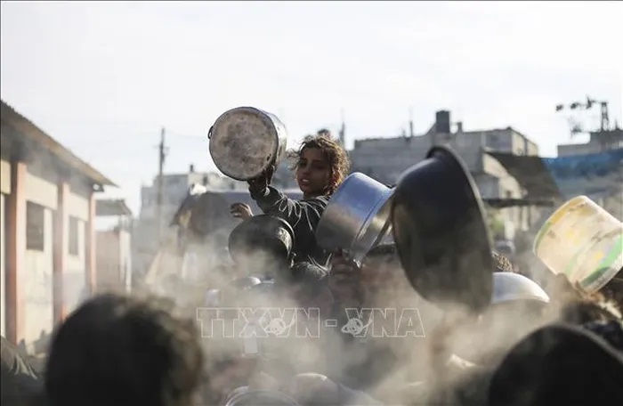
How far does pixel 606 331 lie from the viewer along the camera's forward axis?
2135mm

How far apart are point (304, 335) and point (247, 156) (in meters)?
0.74

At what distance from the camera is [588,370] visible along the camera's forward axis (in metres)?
1.85

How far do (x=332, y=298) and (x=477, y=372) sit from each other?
42.6 inches

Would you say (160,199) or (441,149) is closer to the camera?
(441,149)

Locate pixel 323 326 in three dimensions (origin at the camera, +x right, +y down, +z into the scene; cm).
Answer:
(4, 44, 342)

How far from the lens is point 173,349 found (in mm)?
1824

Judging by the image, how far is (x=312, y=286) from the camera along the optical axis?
3570 mm

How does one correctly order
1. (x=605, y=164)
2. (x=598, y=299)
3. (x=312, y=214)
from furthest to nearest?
(x=605, y=164) → (x=312, y=214) → (x=598, y=299)

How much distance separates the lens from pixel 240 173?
3658 millimetres

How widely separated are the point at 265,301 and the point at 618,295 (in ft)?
4.12

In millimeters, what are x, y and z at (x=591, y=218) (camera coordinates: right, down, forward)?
(981, 55, 3332)

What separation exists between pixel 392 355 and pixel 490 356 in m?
0.67

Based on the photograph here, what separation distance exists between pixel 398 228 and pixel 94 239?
63.9 ft

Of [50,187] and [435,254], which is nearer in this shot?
[435,254]

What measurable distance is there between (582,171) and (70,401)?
13742 mm

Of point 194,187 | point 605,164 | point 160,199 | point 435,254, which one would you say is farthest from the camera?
point 160,199

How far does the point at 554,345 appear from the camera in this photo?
1906 millimetres

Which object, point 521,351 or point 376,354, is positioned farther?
point 376,354

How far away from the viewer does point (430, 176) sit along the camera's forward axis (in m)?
2.37

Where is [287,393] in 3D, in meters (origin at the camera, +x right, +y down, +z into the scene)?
(-0.07, 0.57, 2.85)

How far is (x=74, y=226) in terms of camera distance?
19.0 metres

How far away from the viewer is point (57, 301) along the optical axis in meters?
16.4
